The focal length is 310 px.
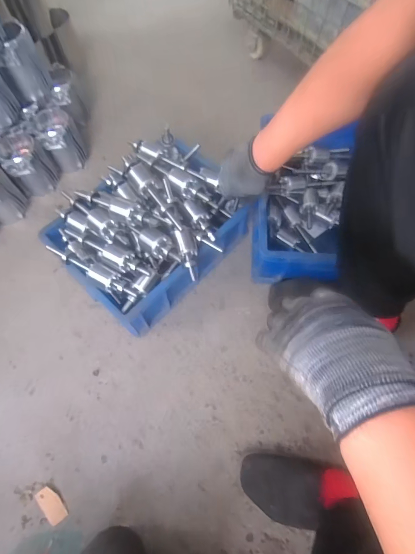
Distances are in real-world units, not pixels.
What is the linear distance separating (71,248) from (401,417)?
608mm

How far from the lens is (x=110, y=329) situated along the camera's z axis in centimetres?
70.0

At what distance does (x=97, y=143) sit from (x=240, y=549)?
107.8 cm

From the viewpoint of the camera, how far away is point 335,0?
2.364 feet

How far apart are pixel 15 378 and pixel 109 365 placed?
21.5 cm

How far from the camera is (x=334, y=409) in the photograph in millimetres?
205

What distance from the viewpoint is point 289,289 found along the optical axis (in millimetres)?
711

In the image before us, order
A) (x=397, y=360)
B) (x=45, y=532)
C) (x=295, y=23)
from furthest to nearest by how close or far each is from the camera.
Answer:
(x=295, y=23) → (x=45, y=532) → (x=397, y=360)

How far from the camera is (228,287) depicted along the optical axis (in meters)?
0.75

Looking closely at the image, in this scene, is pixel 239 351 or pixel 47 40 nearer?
pixel 239 351

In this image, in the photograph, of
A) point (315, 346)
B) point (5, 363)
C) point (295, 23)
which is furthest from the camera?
point (295, 23)

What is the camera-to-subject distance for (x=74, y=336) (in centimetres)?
68.8

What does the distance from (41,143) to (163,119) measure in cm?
43.1

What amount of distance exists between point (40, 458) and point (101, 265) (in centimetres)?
41.0

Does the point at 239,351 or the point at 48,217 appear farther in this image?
the point at 48,217

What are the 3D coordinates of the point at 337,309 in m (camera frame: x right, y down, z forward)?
(0.111, 0.030, 0.274)

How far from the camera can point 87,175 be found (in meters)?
0.90

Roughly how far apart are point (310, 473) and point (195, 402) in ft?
0.80

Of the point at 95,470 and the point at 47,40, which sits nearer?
the point at 95,470

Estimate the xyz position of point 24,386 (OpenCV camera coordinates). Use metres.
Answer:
(-0.412, 0.247, 0.643)

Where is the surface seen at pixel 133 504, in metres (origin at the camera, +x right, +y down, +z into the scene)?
(-0.143, 0.433, 0.551)

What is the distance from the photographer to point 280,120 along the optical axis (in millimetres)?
472

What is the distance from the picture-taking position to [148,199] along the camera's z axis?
634 mm
